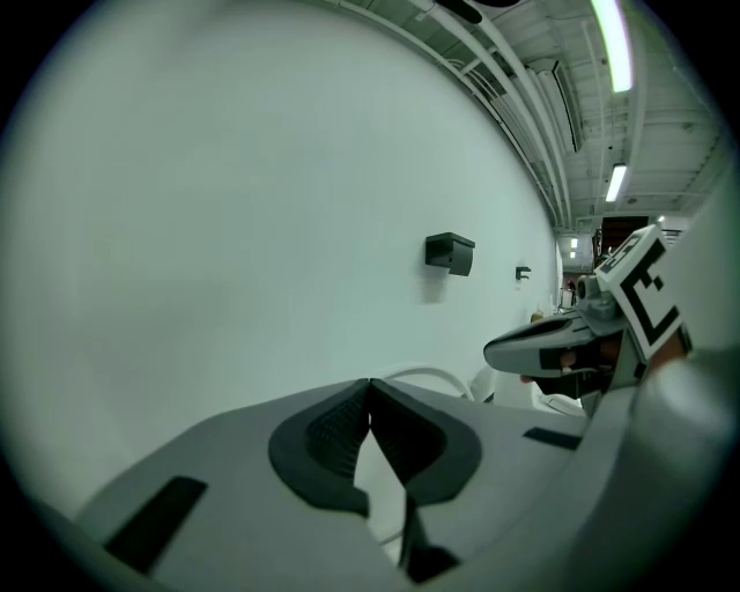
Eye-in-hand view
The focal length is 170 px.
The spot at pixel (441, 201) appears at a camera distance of 24.2 inches.
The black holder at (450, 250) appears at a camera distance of 20.3 inches.
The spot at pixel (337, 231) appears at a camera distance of 16.7 inches.
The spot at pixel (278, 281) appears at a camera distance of 14.4 inches.
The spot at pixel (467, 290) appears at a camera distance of 29.1 inches.
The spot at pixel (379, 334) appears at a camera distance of 20.2 inches.
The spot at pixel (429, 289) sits 23.9 inches from the camera.
